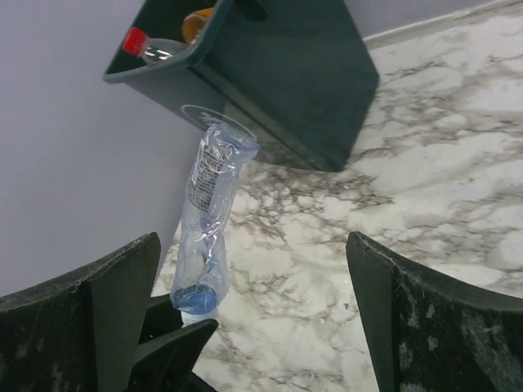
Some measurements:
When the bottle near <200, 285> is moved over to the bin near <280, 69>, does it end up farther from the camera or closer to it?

farther

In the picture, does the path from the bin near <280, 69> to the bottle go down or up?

down

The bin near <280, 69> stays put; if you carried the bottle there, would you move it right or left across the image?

right

